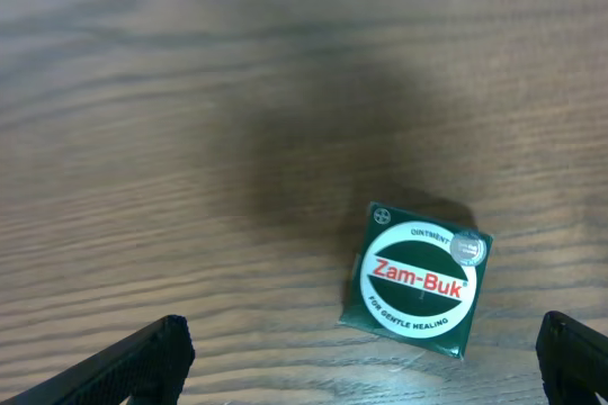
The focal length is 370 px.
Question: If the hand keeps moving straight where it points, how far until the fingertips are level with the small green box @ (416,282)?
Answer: ~71 mm

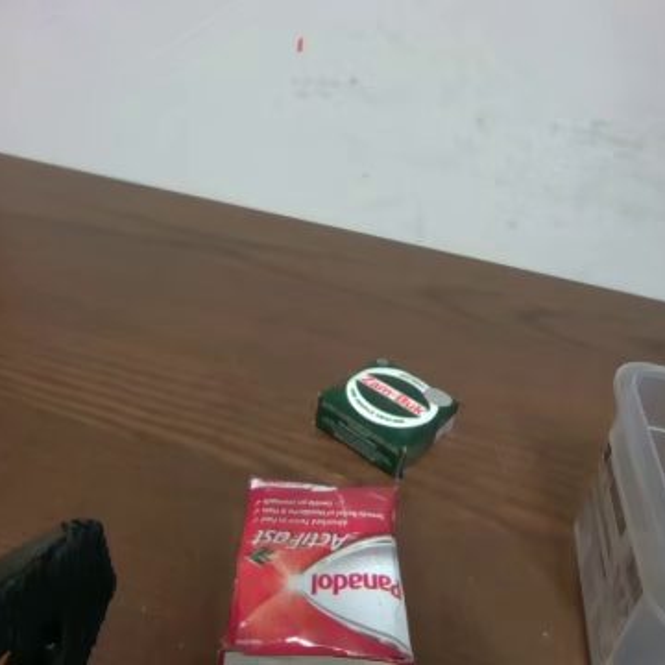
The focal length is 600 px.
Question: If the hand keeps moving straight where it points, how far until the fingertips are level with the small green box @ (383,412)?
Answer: ~218 mm

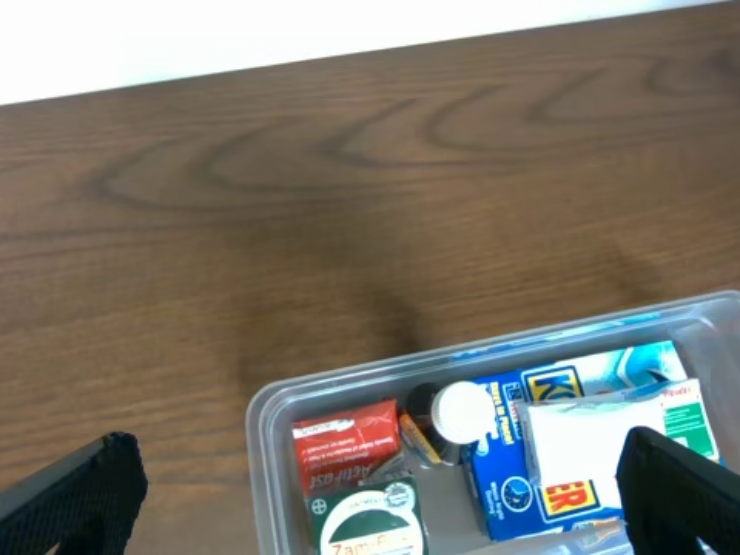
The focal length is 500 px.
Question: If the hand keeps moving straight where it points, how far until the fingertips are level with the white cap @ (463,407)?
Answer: ~128 mm

